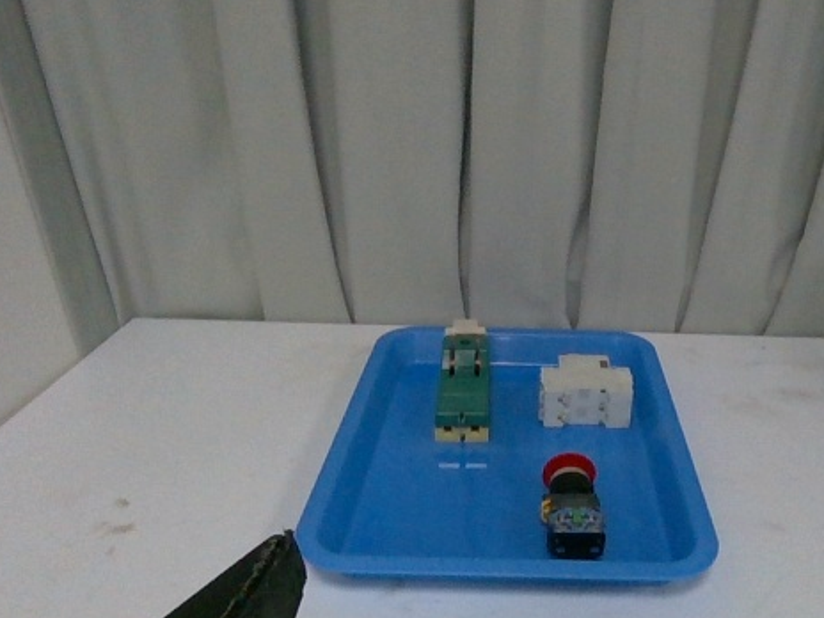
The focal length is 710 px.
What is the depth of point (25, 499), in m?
0.52
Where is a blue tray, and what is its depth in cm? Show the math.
Pixel: (402, 505)
Opposite edges: (329, 451), (689, 458)
Size in the image = √((689 − 329)² + (458 − 451)²) = 360 px
True size ≈ 26.0 cm
Distance = focal length × true size ÷ size in the image = 710 × 26.0 ÷ 360 = 51.3 cm
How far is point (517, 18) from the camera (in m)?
0.58
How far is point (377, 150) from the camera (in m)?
0.65
